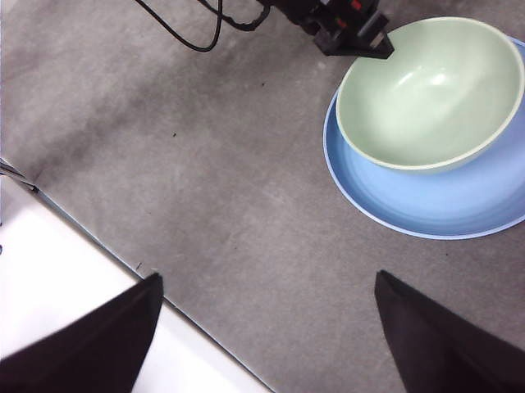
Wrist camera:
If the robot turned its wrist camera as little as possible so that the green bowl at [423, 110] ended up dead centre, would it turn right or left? right
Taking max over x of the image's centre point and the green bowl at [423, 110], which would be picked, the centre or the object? the object
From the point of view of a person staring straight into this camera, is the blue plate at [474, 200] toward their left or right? left
